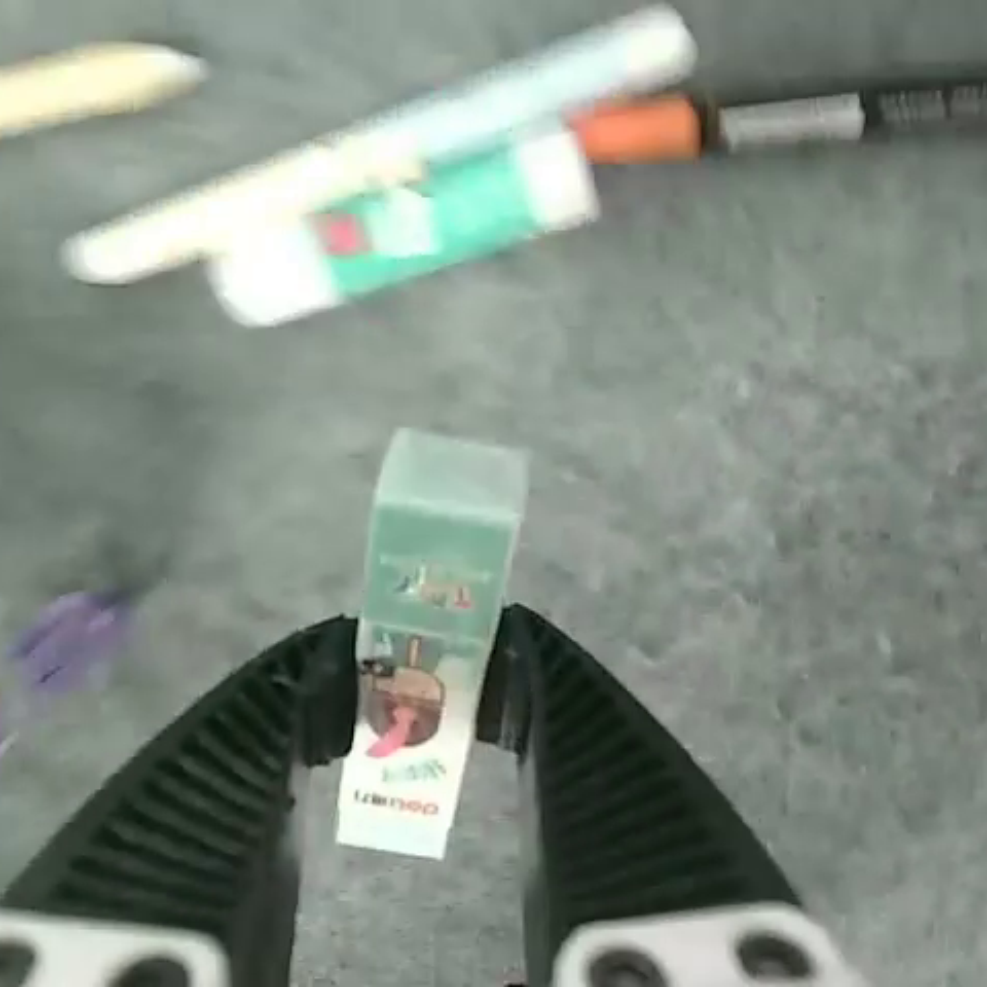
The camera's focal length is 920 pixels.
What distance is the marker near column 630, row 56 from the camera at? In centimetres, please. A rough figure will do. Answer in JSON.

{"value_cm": 20}

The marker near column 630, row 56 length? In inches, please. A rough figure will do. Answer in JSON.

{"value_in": 6}

